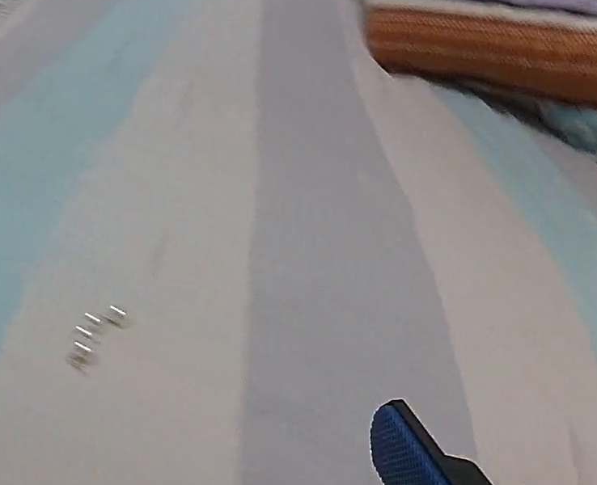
Q: Is the surface at [403, 82] more than 190 centimetres from where the picture was taken? (yes/no)
A: no
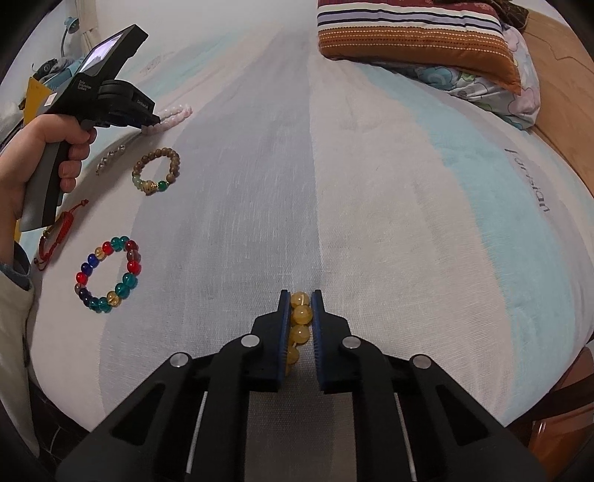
Q: Is the surface at [178, 266] more than 9 centimetres from where the picture was taken? (yes/no)
A: yes
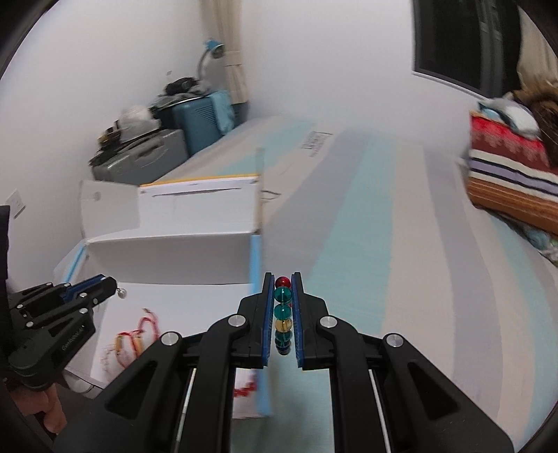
Q: Is the surface at [106, 175] more than 30 centimetres from where the picture was taken? (yes/no)
A: yes
